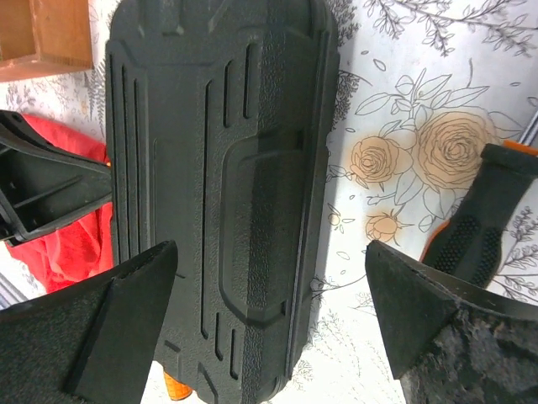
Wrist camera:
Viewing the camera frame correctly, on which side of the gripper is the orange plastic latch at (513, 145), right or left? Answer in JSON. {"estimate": "right"}
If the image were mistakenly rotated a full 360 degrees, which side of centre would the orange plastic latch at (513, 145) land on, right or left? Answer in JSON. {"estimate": "right"}
